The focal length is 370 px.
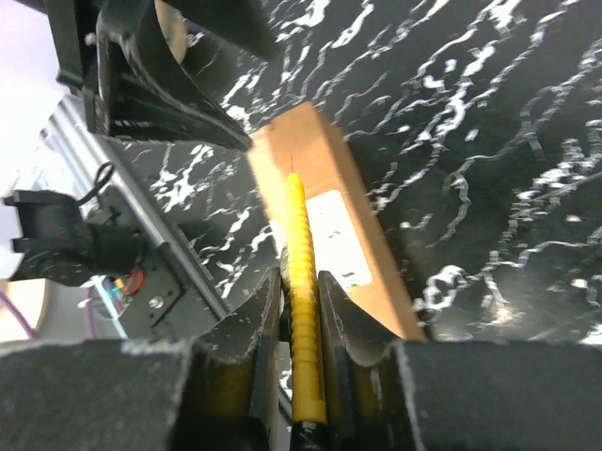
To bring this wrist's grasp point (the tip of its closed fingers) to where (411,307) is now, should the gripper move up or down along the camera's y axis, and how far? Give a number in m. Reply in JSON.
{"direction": "down", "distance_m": 0.048}

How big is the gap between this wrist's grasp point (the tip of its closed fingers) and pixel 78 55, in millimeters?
135

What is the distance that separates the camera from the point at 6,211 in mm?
324

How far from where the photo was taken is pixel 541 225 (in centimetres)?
28.7

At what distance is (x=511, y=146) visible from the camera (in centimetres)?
30.3

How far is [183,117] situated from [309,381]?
15.4cm

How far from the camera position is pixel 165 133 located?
205 millimetres

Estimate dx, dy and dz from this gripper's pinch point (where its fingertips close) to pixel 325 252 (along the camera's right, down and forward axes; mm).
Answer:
(18, -2, 134)

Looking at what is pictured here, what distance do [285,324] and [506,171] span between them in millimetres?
266

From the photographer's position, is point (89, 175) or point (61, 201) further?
point (89, 175)

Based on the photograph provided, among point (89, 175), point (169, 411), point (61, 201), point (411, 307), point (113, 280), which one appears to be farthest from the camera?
point (89, 175)

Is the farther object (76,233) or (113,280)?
(113,280)

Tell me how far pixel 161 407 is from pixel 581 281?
327 mm

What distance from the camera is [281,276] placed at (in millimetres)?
132

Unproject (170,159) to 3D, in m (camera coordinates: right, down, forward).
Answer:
(-0.172, -0.090, 0.471)

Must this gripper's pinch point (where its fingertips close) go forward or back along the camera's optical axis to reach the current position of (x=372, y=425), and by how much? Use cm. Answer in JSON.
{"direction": "back", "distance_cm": 10.7}

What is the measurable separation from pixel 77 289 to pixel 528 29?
60.9 cm

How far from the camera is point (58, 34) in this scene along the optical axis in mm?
147

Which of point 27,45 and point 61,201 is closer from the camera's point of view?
point 61,201

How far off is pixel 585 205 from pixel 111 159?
21.48 inches

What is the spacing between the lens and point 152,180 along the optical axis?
480mm

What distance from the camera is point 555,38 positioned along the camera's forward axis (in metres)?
0.297

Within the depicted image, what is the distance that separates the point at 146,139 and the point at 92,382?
194 millimetres

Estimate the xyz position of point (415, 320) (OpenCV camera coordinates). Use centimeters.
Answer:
(9.2, 7.6, 30.6)

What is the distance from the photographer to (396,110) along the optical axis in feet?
1.144

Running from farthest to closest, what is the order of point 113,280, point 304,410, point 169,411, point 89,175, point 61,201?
point 89,175, point 113,280, point 61,201, point 304,410, point 169,411

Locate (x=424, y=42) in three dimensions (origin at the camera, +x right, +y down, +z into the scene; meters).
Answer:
(0.113, -0.176, 0.344)
